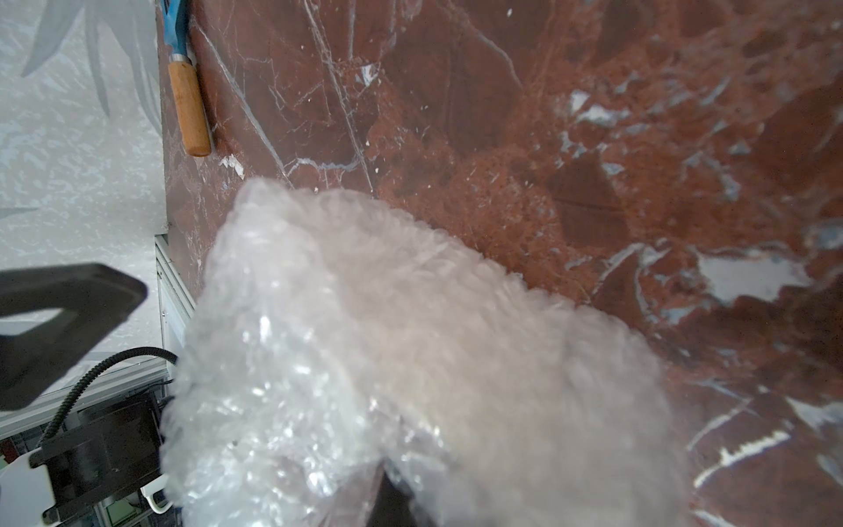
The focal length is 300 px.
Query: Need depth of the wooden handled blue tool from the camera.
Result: The distance between the camera and the wooden handled blue tool comes out to 0.283 m.
